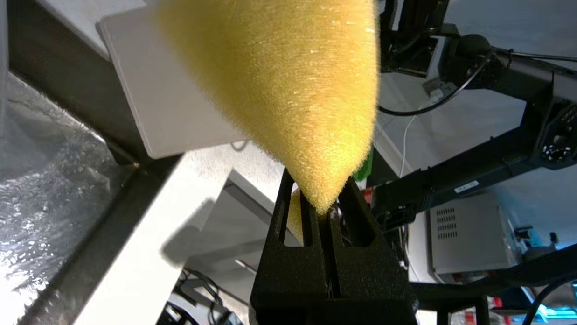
(1) I need to know: is the spot at 35,55 nearer the camera than the spot at 226,210 is?
Solution: Yep
(2) Depth-wise, how much farther is the spot at 456,235 than the spot at 141,297? [cm]
Solution: ~80.3 centimeters
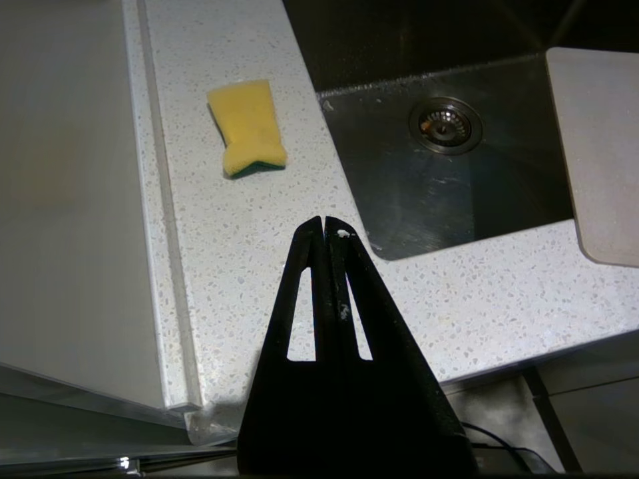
(3) I need to know: is the spot at 500,180 nearer the camera than the cutting board located at 636,154 is?
Solution: Nope
(4) Depth-wise, how much farther is the spot at 342,72 than the sponge located at 247,126? [cm]
Solution: ~32.3 centimeters
